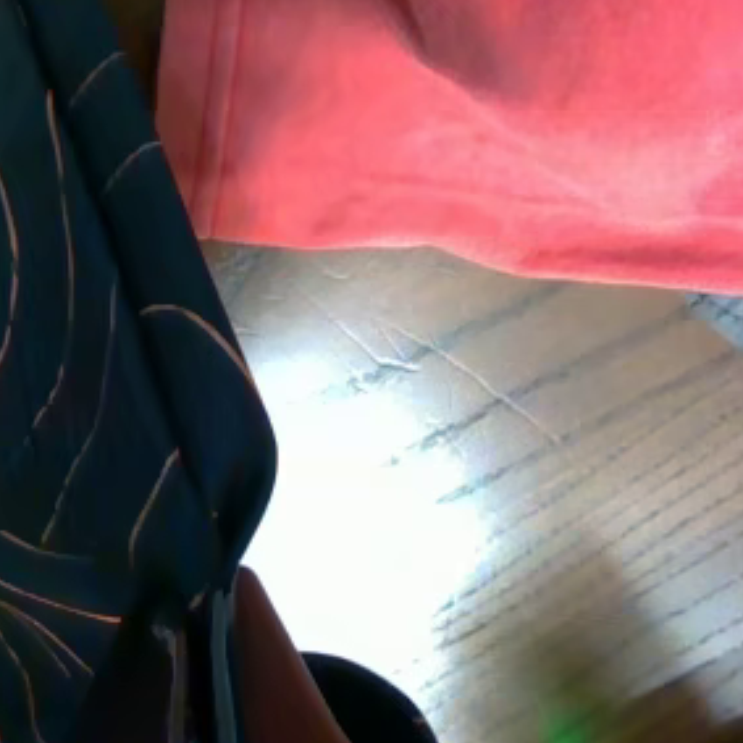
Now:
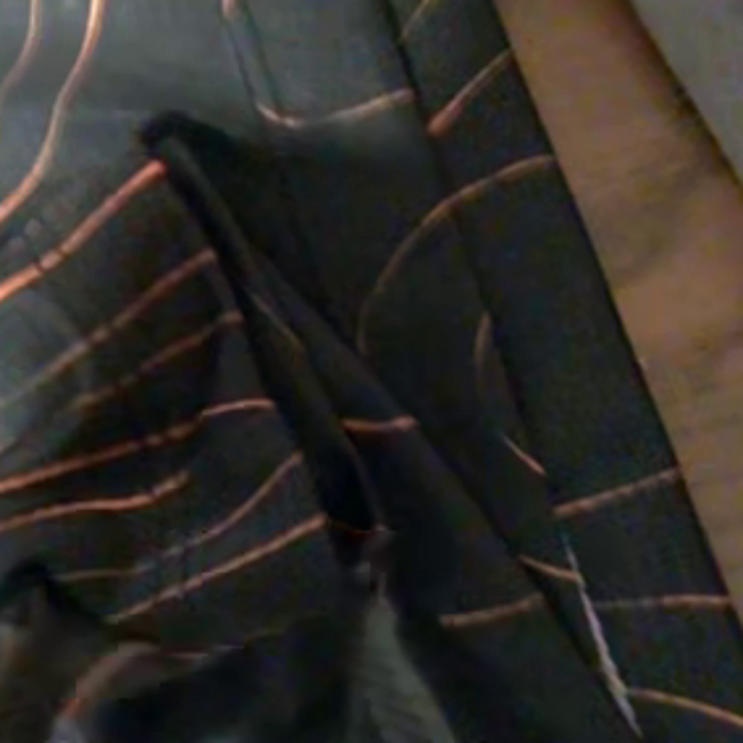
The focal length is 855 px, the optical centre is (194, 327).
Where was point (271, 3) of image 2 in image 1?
out of view
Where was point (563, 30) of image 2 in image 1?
out of view
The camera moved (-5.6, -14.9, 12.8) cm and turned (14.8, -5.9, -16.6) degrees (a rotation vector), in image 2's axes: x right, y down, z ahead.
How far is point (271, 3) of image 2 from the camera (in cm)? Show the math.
Same point in image 1: out of view, so can't triangulate
Depth by eye ~ 11.3 cm
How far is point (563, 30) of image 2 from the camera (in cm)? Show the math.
Same point in image 1: out of view, so can't triangulate
Depth by eye ~ 10.5 cm
